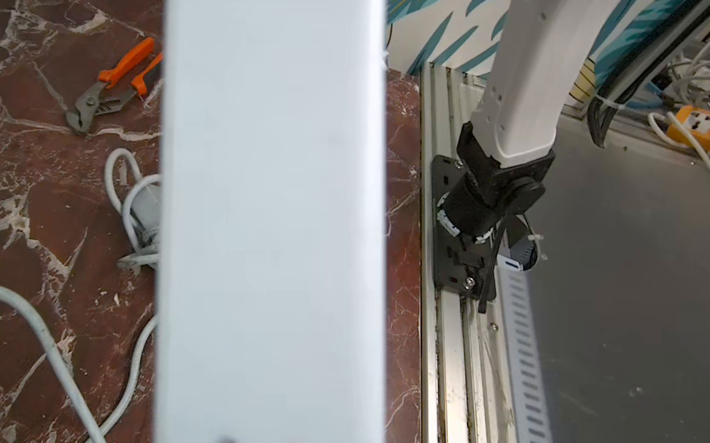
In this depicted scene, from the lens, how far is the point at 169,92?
4.8cm

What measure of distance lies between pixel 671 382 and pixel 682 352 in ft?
0.165

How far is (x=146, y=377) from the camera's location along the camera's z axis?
0.359 m

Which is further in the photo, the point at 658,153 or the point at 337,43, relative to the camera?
the point at 658,153

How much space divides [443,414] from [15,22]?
708 mm

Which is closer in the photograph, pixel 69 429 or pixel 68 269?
pixel 69 429

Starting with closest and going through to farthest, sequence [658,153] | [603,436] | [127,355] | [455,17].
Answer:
[127,355] < [603,436] < [455,17] < [658,153]

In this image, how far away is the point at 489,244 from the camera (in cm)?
57.8

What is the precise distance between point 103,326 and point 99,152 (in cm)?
20.2

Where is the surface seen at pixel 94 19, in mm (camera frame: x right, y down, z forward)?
(-386, -283, 568)

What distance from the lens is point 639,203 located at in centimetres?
75.5

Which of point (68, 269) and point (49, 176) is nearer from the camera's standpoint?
point (68, 269)

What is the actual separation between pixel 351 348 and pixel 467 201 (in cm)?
49.9

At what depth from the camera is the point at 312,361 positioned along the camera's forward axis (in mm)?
50

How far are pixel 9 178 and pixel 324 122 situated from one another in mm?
505

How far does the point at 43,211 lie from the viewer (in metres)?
0.394

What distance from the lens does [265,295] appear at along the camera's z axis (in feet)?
0.160

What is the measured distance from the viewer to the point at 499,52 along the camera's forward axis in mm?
388

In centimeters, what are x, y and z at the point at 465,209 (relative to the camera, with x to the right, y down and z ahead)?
(12.1, -1.4, 53.8)

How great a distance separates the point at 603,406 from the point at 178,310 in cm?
57.6

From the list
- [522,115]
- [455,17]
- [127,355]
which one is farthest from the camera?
[455,17]

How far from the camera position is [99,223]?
1.353 feet

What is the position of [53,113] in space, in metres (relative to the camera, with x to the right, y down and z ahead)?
(-0.366, -0.123, 0.459)
